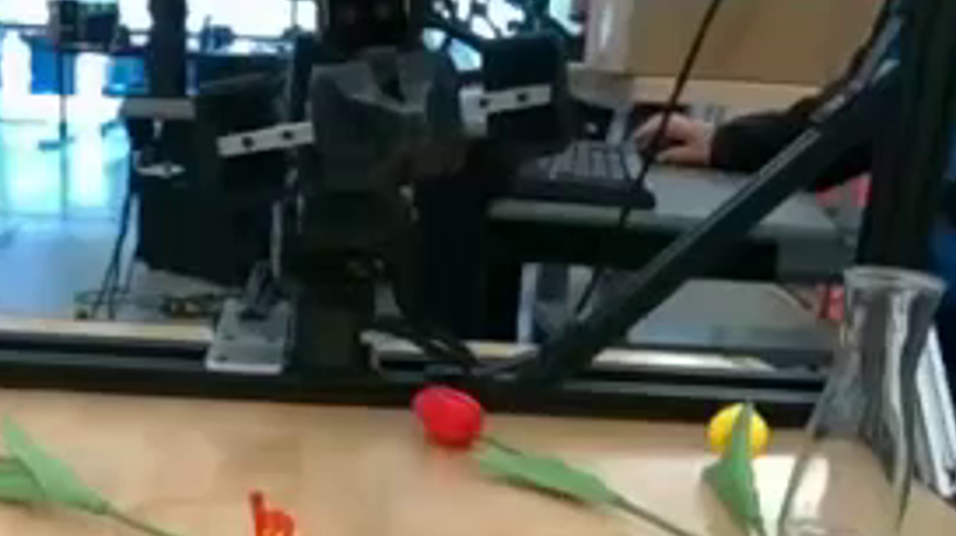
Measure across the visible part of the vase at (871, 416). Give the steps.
Physical size ≈ 4.8 cm
Edges: (821, 402), (919, 430)
Size in the image = √((919 − 821)² + (430 − 402)²) = 102 px
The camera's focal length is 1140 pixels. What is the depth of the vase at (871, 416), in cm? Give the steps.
Depth = focal length × physical size ÷ size in the image = 1140 × 4.8 ÷ 102 = 53.6 cm
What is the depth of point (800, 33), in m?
2.291
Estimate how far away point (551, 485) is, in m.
0.626
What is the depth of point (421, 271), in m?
1.209
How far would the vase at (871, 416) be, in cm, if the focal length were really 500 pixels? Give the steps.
Depth = focal length × physical size ÷ size in the image = 500 × 4.8 ÷ 102 = 23.5 cm
